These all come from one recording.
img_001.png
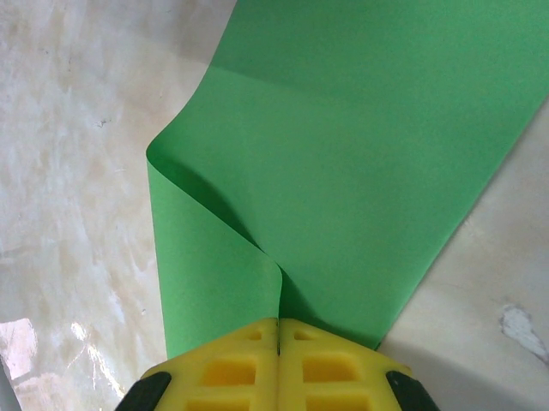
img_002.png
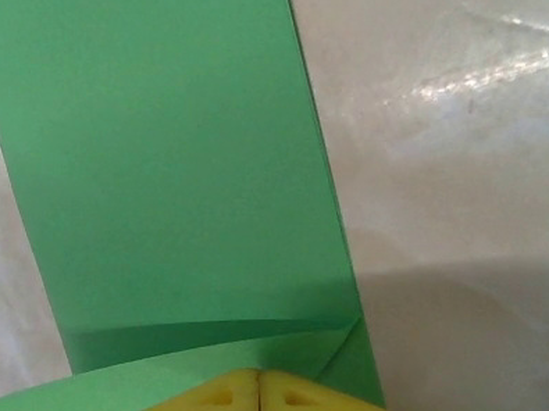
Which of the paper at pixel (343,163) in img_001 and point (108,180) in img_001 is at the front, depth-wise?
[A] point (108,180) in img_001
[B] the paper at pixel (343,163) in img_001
B
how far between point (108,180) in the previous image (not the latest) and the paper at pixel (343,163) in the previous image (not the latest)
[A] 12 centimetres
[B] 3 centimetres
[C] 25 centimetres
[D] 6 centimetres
A
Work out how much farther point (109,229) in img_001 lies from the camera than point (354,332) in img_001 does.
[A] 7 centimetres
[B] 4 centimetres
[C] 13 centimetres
A
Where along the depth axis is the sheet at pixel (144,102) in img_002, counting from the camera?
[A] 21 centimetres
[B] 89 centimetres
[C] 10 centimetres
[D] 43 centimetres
C
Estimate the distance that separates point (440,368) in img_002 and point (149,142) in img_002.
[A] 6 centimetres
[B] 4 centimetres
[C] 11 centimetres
A
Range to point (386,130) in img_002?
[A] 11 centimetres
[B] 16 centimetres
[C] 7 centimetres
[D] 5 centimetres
C
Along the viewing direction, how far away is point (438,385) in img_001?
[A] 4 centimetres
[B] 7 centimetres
B
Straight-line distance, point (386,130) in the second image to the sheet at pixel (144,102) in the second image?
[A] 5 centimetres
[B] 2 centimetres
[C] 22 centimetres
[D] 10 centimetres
A
